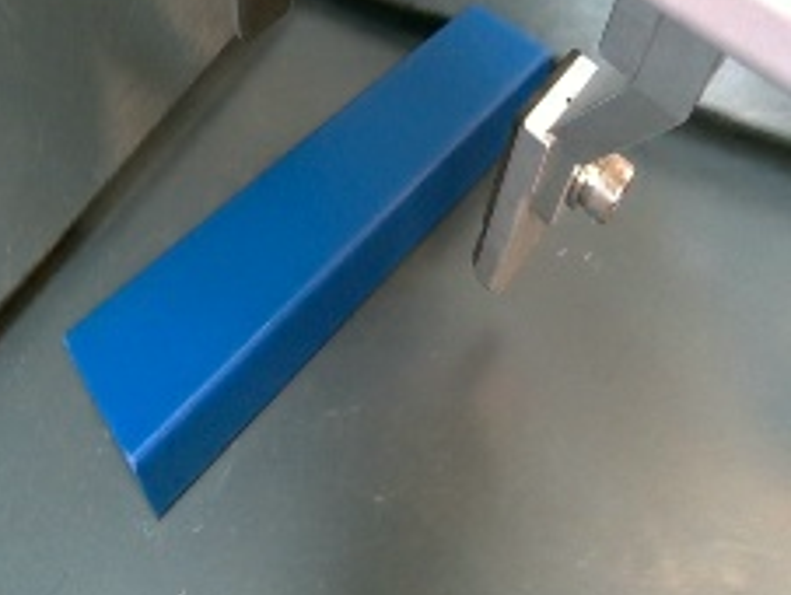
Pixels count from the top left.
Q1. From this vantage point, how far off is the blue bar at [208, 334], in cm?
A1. 12.0 centimetres

